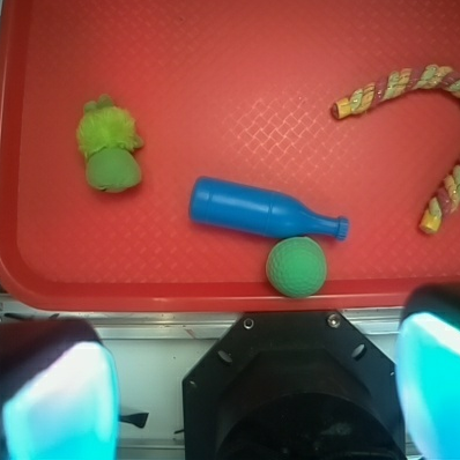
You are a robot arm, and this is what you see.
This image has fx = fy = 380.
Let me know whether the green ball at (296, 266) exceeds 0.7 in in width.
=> Yes
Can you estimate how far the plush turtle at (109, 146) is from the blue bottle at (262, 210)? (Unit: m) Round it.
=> 0.11 m
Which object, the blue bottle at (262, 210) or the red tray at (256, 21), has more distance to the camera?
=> The red tray
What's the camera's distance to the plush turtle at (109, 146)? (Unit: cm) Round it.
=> 25 cm
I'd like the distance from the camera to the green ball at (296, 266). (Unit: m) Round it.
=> 0.24 m
